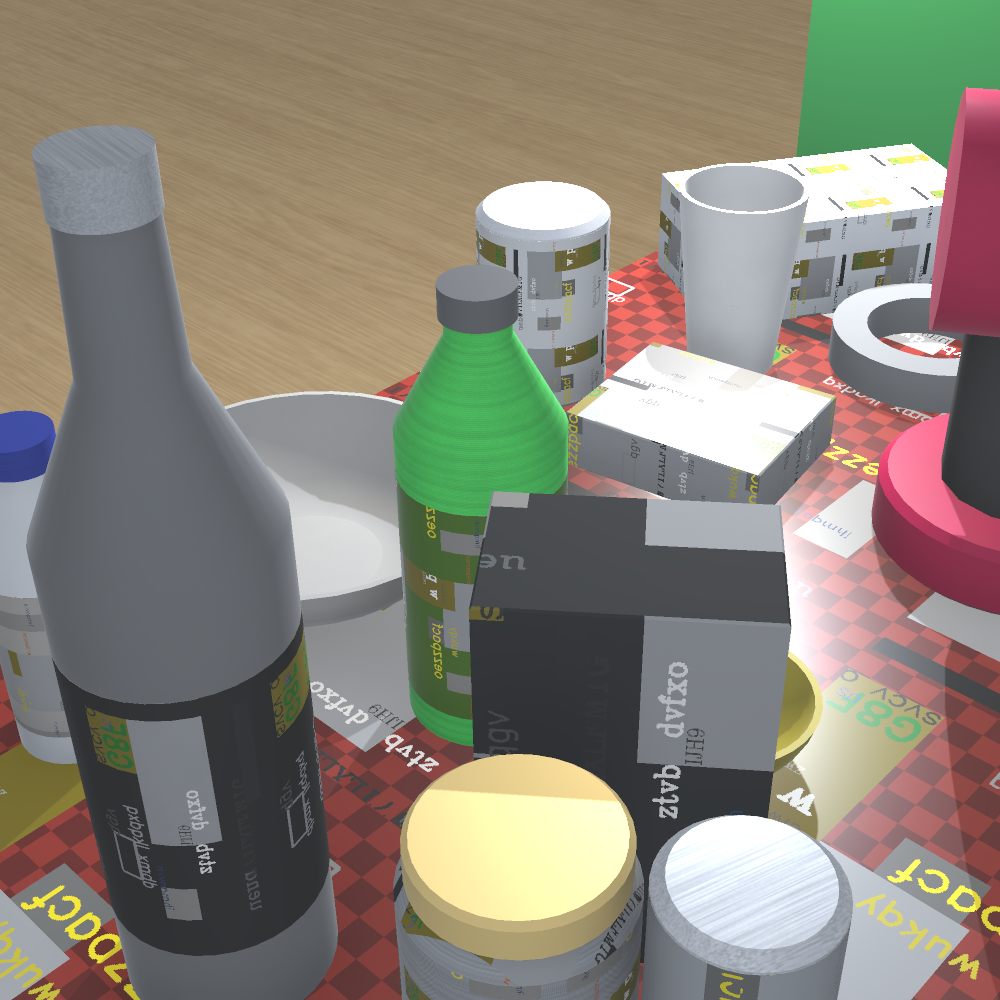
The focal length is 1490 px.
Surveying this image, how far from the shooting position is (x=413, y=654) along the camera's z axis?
0.616 m

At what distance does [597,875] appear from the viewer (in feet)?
1.293

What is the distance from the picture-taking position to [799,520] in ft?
2.471

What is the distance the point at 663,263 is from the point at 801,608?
1.186ft

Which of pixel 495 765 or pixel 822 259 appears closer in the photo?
pixel 495 765

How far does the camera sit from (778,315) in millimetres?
855

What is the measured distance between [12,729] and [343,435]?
0.757ft

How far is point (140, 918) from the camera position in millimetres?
483

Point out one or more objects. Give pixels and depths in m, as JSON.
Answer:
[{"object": "bottle", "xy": [453, 471], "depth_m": 0.545}, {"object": "cup", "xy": [739, 259], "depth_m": 0.819}]

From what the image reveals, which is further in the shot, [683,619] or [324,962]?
[324,962]

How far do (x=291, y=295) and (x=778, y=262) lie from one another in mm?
2007

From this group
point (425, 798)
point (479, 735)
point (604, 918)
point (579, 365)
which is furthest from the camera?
point (579, 365)

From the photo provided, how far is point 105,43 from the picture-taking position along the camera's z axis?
4.008 m

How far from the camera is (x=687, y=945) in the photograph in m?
0.375

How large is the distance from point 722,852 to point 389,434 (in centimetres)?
41.0

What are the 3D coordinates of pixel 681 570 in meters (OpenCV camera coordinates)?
(0.056, 0.022, 0.459)

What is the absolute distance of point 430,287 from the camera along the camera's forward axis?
2763 millimetres

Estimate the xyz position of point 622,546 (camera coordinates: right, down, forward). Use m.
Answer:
(0.039, 0.015, 0.470)
